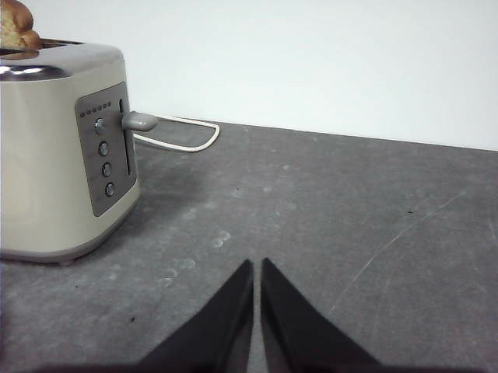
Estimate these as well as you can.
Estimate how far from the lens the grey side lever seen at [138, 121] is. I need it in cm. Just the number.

33.9

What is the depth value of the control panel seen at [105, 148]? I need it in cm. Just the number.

32.3

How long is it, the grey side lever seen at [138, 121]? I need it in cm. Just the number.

3.2

